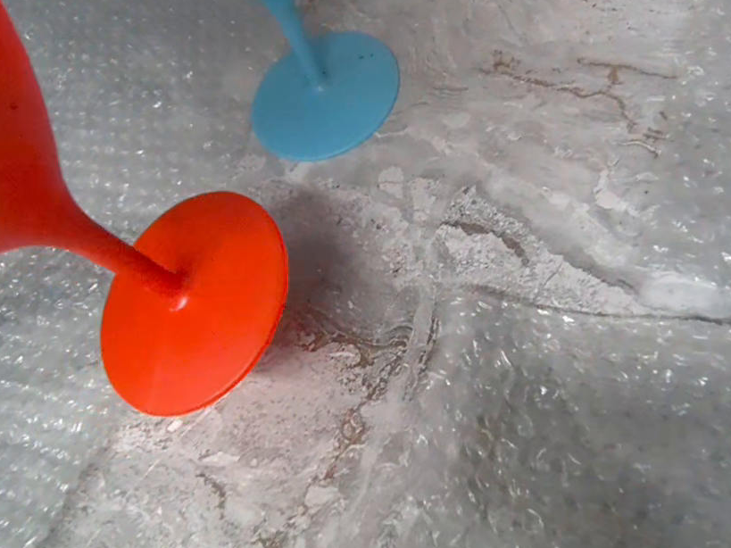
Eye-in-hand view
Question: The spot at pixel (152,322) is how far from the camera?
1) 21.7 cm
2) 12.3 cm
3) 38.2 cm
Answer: 1

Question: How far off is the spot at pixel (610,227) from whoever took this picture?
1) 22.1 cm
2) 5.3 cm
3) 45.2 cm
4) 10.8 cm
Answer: 1

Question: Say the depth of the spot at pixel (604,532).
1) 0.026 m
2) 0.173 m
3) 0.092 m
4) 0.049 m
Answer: 2

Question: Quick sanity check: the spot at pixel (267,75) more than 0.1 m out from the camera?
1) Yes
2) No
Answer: 1

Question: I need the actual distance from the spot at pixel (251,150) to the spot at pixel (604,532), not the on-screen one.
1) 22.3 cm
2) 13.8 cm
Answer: 1

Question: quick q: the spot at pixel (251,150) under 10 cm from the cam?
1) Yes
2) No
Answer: 2

